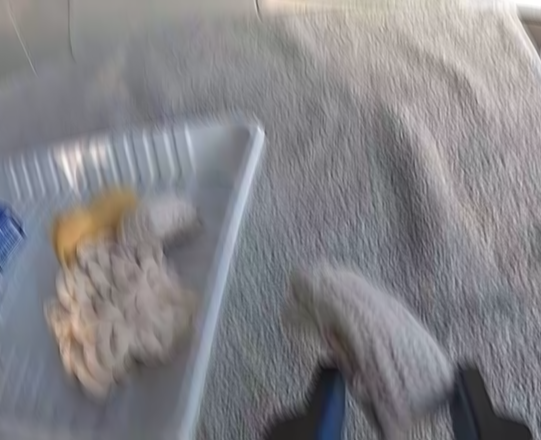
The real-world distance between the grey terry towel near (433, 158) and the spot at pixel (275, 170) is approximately 91 mm.
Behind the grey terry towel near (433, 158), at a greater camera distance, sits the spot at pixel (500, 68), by 59 mm.
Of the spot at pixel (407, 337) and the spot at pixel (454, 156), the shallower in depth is the spot at pixel (407, 337).
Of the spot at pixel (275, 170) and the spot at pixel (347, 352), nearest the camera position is the spot at pixel (347, 352).
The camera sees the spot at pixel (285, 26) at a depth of 420 mm.
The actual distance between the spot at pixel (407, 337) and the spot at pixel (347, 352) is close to 16 mm.
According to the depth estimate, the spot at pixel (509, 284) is 184 mm from the camera.
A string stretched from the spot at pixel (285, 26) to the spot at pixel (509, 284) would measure 332 mm.
